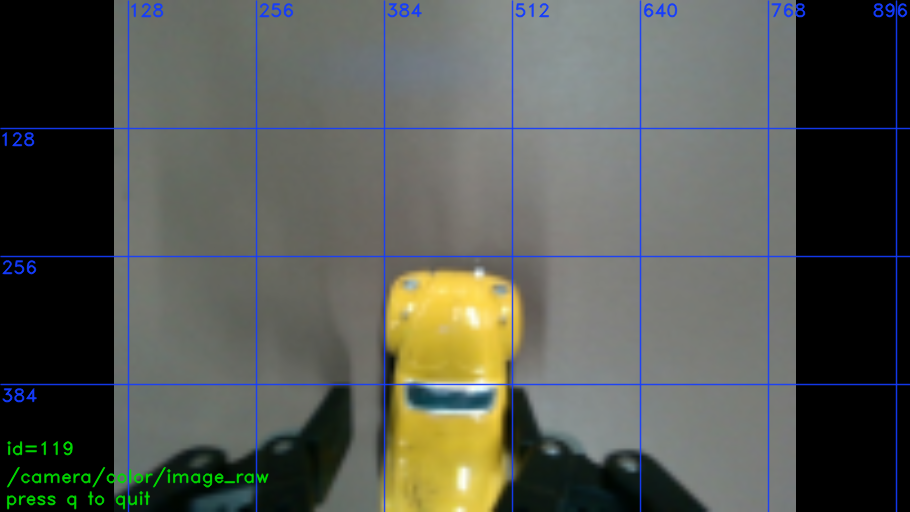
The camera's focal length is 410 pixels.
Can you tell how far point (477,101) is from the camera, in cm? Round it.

15

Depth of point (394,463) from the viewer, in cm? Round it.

13

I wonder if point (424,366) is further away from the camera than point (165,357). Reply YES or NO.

NO

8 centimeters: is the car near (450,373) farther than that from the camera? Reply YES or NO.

YES

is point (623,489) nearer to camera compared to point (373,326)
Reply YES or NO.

YES

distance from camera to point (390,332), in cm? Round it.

14

